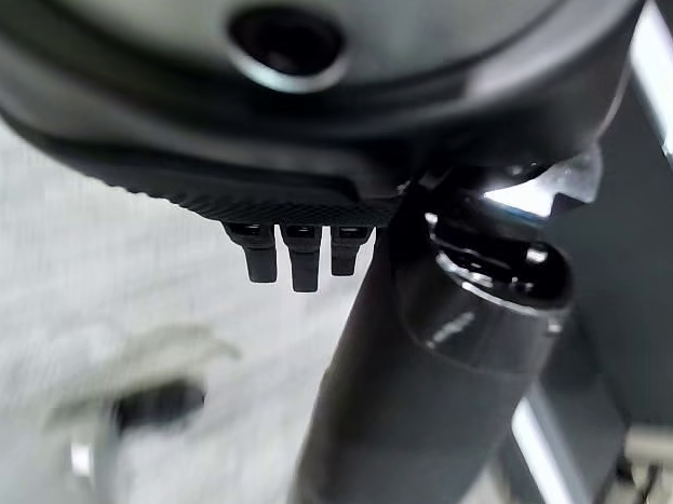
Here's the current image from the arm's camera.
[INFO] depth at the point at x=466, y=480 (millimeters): 79
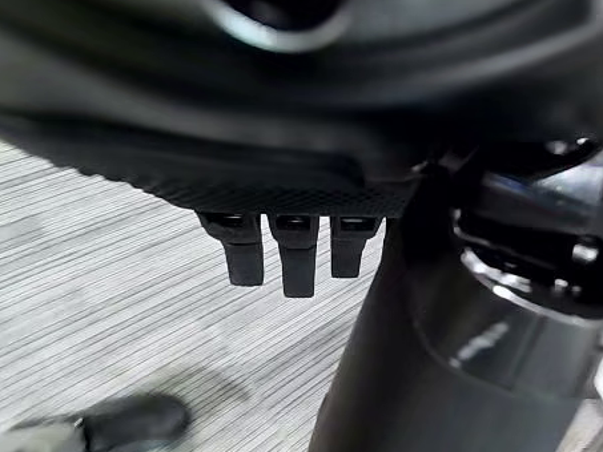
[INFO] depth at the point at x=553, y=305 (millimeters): 57
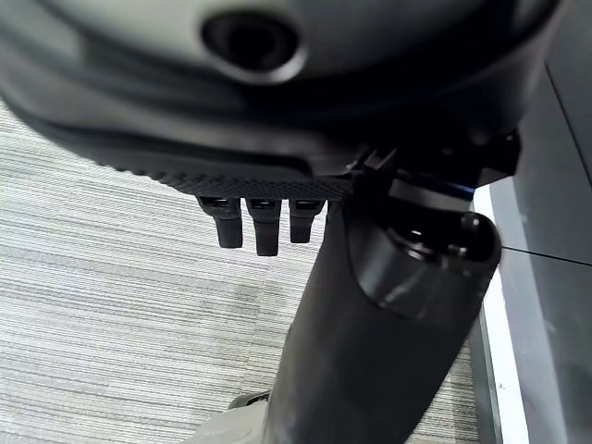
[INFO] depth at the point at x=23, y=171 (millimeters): 592
